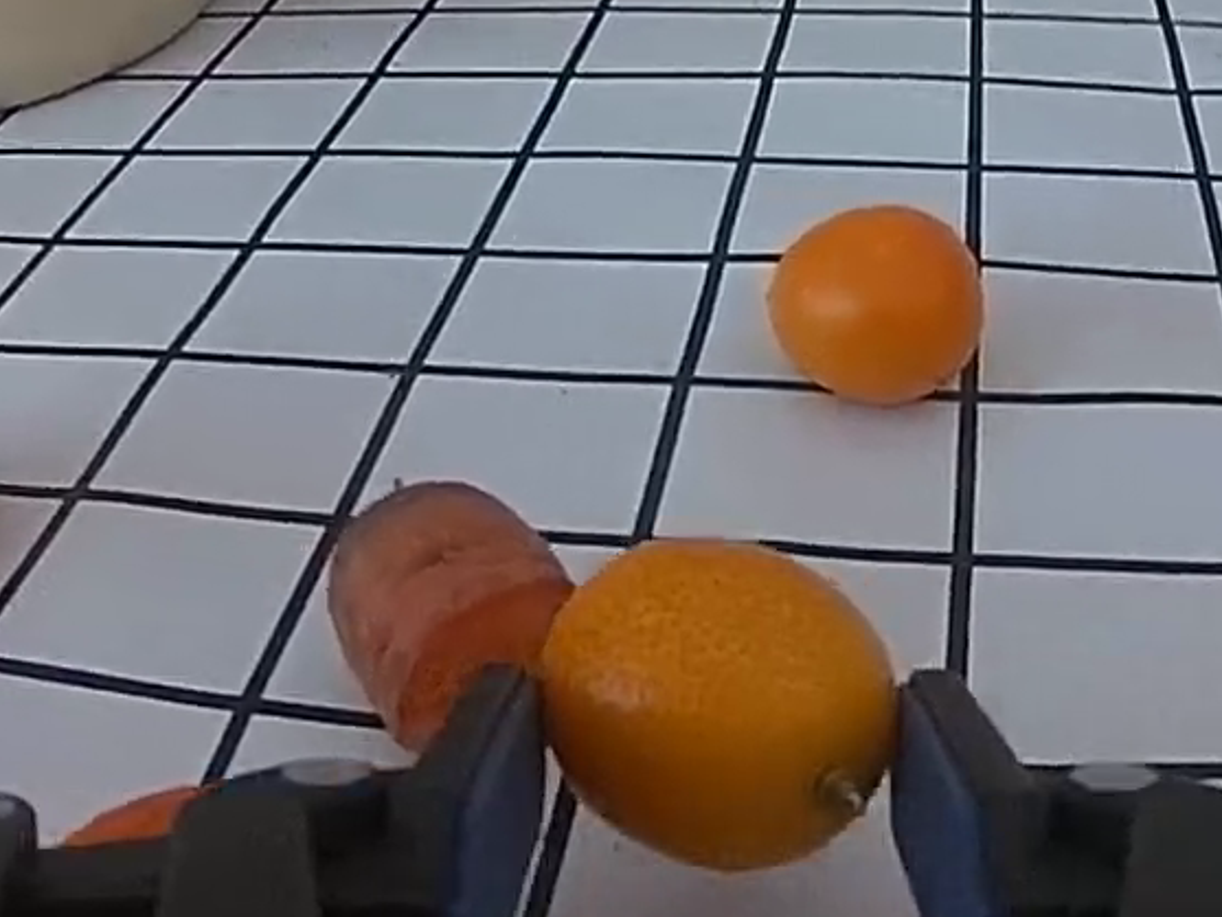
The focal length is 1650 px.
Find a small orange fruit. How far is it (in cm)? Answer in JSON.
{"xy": [874, 301], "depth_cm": 25.1}
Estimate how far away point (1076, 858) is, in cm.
9.8
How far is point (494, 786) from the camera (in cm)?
11.2
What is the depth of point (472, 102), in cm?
36.9
